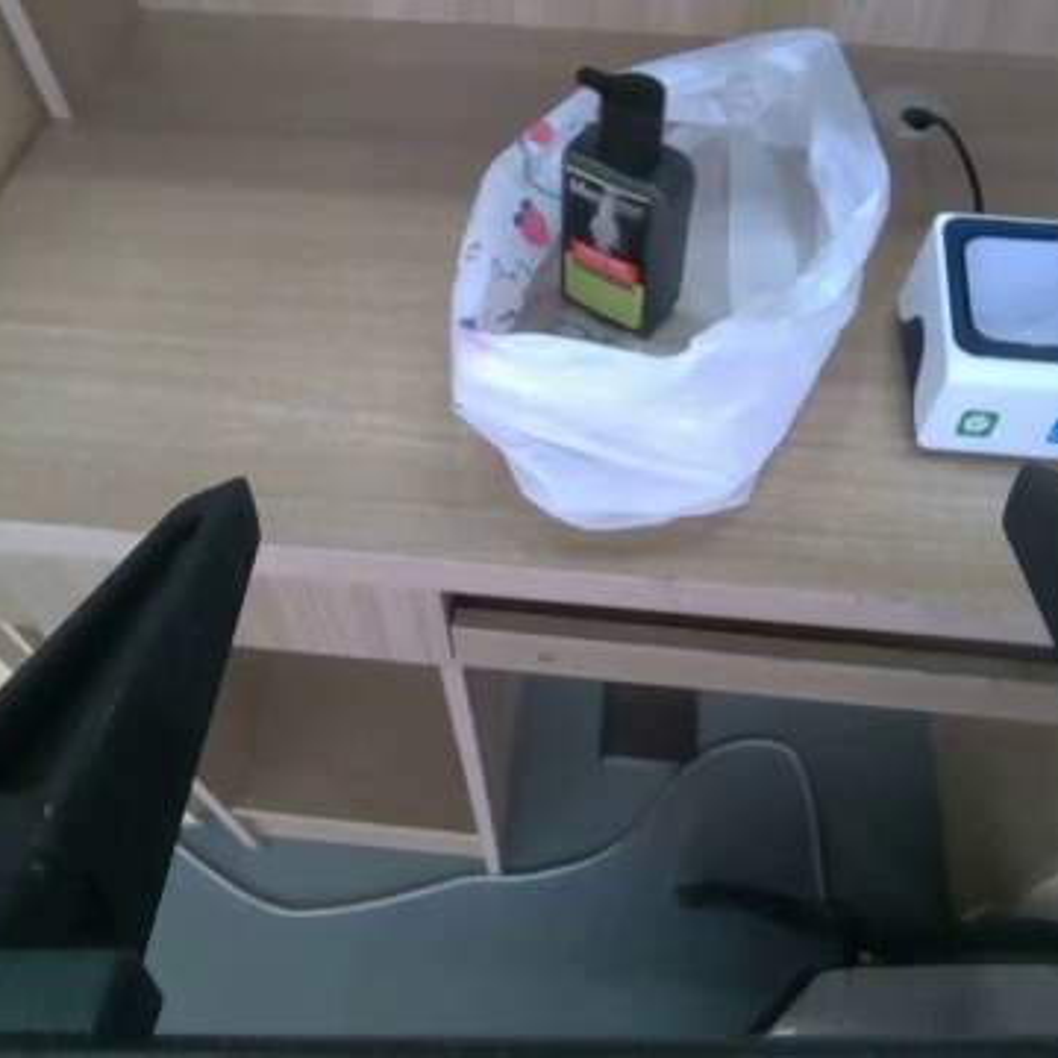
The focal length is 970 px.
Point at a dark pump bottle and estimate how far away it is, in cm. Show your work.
Position in the image: (627, 171)
Edges: (610, 321), (642, 73)
Size in the image = √((642 - 610)² + (321 - 73)²) = 250 px
Actual size ≈ 12.9 cm
Depth = focal length × actual size / size in the image = 970 × 12.9 / 250 = 50.1 cm
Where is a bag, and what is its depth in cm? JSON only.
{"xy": [639, 427], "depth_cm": 41.1}
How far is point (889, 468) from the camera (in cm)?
48.8
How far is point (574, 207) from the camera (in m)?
0.490
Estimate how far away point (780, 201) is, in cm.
58.0
